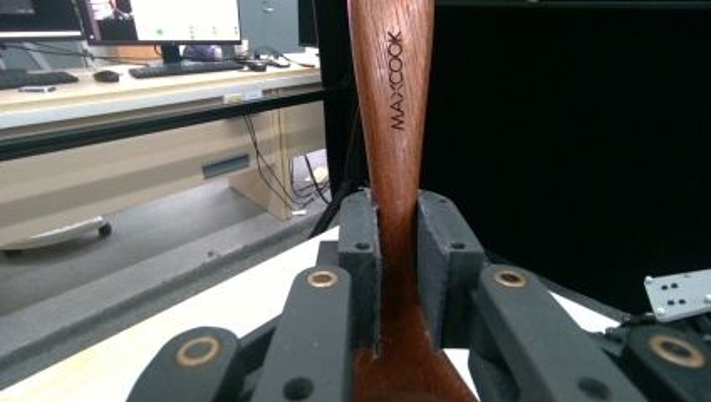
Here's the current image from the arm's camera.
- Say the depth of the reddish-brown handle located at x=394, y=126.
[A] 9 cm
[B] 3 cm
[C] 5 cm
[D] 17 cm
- [A] 9 cm
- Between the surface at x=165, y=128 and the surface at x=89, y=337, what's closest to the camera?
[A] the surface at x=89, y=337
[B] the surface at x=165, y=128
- [B] the surface at x=165, y=128
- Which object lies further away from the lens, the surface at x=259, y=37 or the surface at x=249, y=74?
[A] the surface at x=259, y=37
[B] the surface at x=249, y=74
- [A] the surface at x=259, y=37
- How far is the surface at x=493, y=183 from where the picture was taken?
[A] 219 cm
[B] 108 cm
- [B] 108 cm
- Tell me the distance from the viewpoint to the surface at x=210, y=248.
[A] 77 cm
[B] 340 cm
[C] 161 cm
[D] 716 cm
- [C] 161 cm
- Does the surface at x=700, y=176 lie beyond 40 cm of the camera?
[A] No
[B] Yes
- [B] Yes
